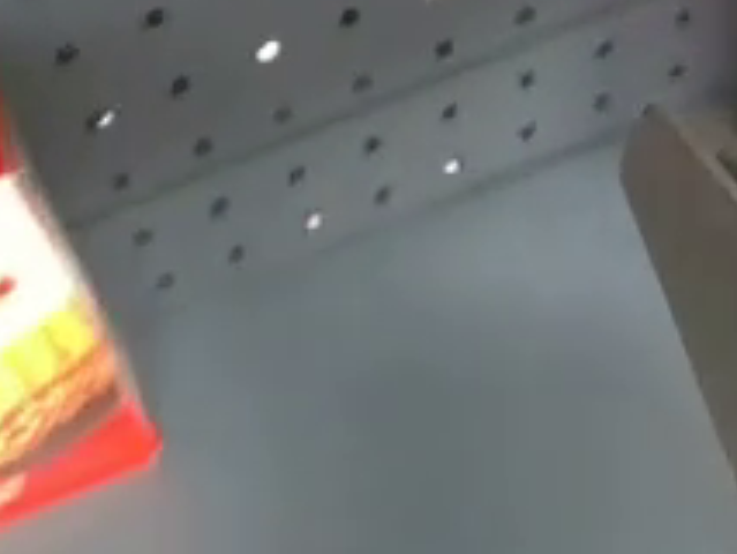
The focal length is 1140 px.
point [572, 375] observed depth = 355 millimetres.
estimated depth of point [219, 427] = 351 millimetres.
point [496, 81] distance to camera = 361 millimetres.
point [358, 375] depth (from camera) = 359 millimetres.
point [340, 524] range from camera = 331 millimetres.
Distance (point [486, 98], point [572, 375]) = 85 millimetres.
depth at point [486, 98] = 364 millimetres.
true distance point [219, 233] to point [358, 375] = 60 millimetres.
